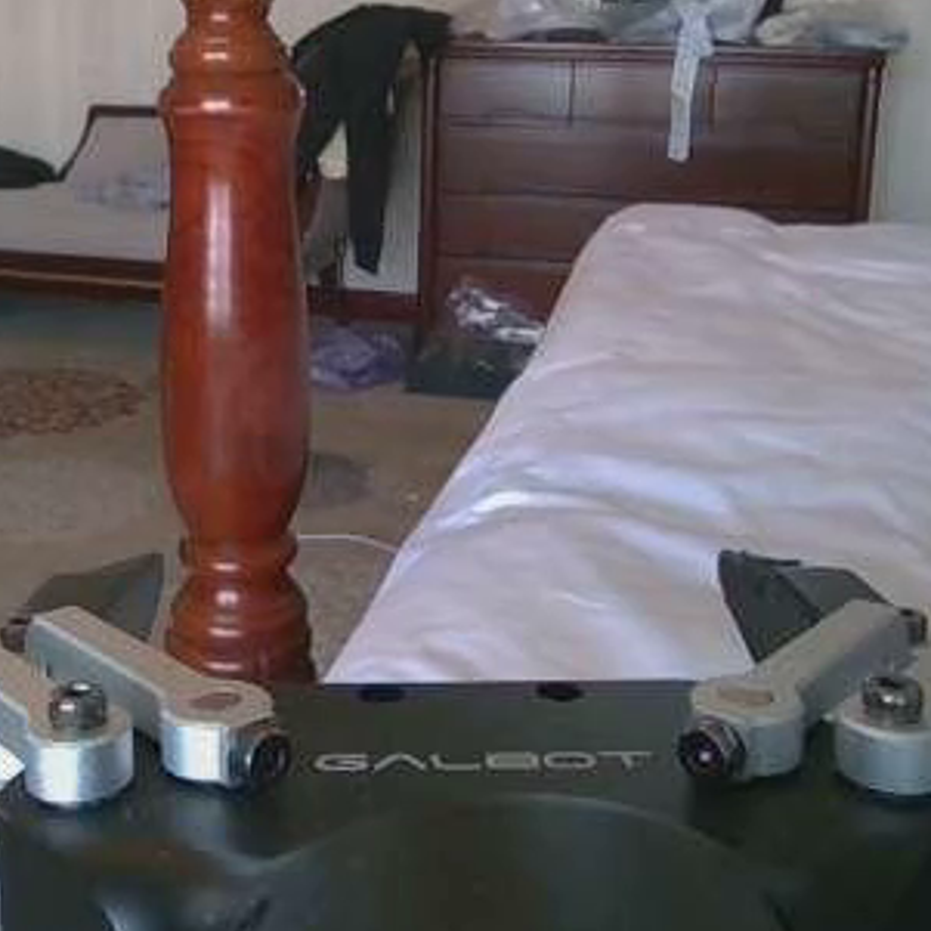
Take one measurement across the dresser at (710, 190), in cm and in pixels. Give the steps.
Real size ≈ 114.3 cm
Opposite edges: (425, 183), (870, 194)
Size in the image = √((870 - 425)² + (194 - 183)²) = 445 px
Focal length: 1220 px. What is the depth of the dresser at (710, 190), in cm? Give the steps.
Depth = focal length · real size / size in the image = 1220 · 114.3 / 445 = 313.4 cm
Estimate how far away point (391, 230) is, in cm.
355.4
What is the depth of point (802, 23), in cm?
307.0
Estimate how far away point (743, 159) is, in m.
3.095
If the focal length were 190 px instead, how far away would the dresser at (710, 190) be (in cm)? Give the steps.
Depth = focal length · real size / size in the image = 190 · 114.3 / 445 = 48.8 cm
